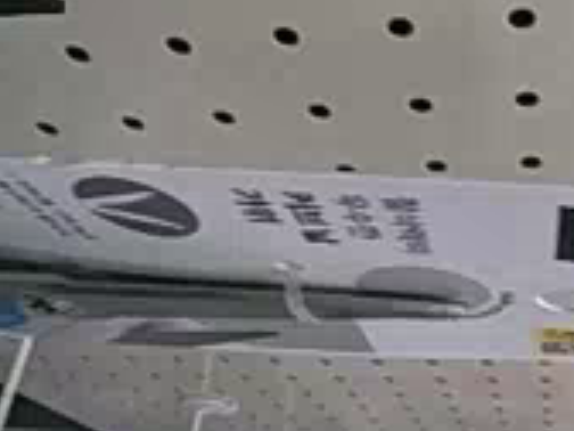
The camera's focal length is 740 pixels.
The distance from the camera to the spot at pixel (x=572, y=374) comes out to 36.2 cm.
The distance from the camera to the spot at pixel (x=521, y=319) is 11.9 cm.
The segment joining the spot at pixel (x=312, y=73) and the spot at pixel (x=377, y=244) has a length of 10.7 cm.
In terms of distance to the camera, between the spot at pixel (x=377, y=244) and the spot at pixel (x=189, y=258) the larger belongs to the spot at pixel (x=189, y=258).
